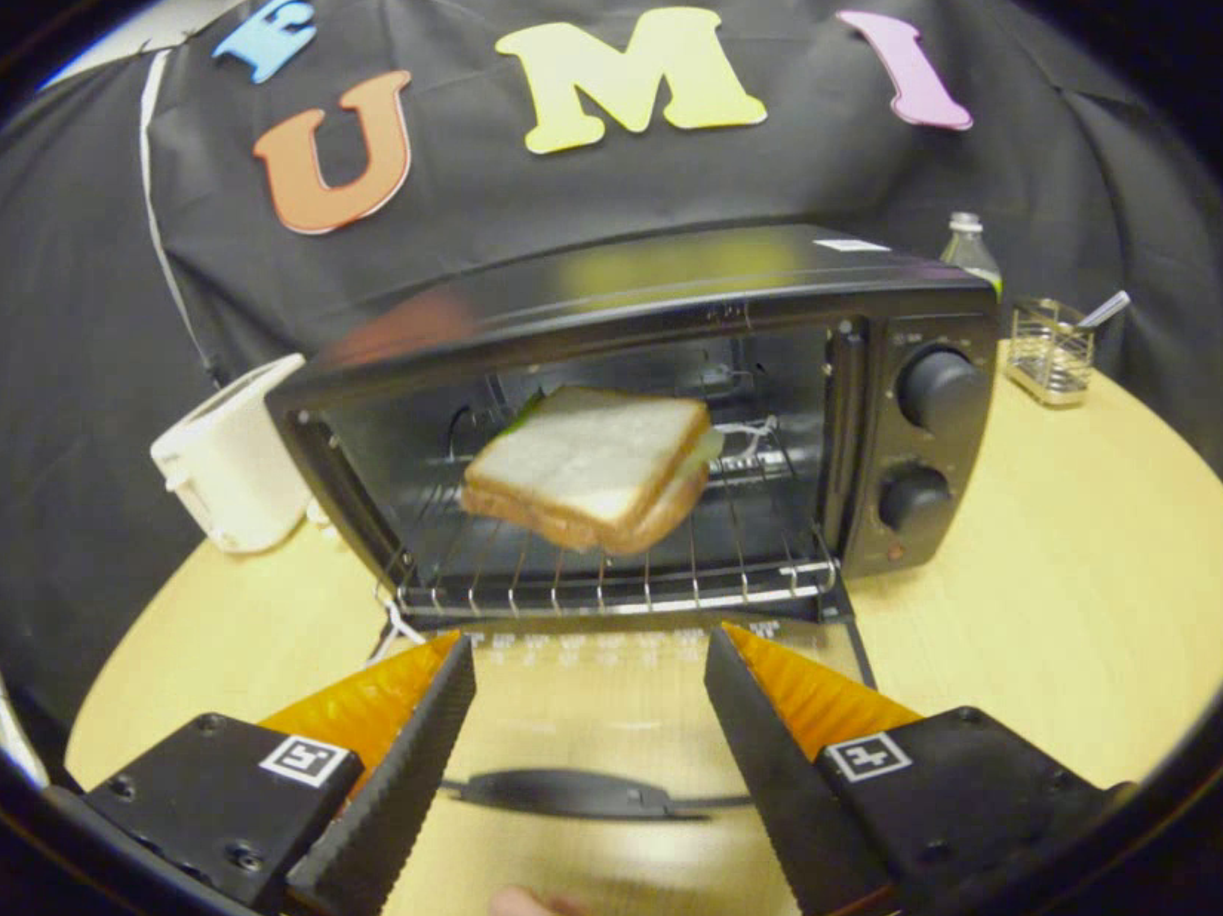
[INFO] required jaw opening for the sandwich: 11.3 cm
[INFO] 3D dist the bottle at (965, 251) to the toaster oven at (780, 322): 31.0 cm
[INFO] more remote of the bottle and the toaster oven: the bottle
